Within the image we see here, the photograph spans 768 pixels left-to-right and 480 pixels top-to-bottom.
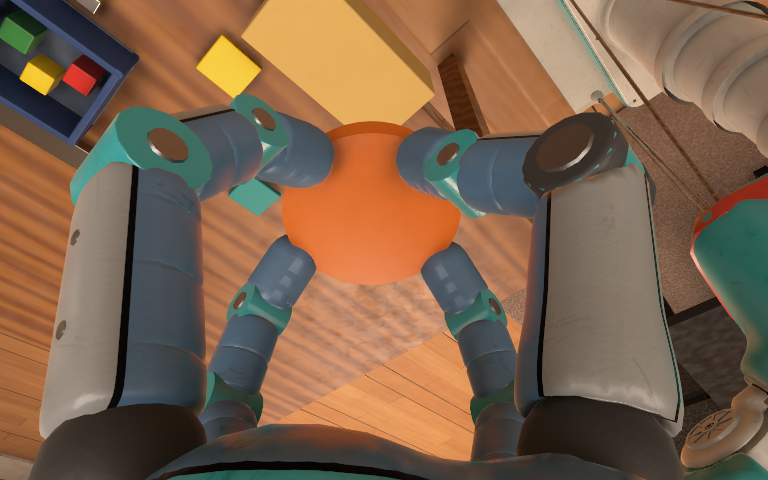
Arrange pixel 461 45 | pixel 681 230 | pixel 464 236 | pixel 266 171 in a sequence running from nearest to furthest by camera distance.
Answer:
pixel 266 171, pixel 464 236, pixel 461 45, pixel 681 230

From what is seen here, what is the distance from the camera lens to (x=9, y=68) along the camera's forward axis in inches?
18.96

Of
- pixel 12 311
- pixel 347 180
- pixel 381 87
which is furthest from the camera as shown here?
pixel 12 311

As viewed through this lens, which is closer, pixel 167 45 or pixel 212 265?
pixel 167 45

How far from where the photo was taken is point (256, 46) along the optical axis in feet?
1.371

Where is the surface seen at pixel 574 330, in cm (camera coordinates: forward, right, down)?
(5.0, 2.1, 1.0)

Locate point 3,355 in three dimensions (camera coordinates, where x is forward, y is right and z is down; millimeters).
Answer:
(2179, -1832, 556)

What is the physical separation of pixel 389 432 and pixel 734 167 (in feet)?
7.448

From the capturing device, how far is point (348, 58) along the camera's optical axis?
16.82 inches

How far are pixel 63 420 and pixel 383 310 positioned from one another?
0.741 metres

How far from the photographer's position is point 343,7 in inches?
15.64

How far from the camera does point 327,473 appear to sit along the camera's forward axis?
0.104ft

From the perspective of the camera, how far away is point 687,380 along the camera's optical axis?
1978mm

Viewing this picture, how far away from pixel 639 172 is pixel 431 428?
300.9 cm

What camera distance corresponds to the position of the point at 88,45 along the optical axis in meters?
0.433

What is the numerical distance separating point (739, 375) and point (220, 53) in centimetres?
198.2

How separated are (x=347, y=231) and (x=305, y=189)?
0.017 metres

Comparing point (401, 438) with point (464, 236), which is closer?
point (464, 236)

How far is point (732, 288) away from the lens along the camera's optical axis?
1.478ft

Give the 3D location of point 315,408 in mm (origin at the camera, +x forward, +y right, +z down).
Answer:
(2609, -395, 971)

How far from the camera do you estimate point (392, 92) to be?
0.451m

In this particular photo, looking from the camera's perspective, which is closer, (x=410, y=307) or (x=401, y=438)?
(x=410, y=307)

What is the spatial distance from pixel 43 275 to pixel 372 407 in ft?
7.134
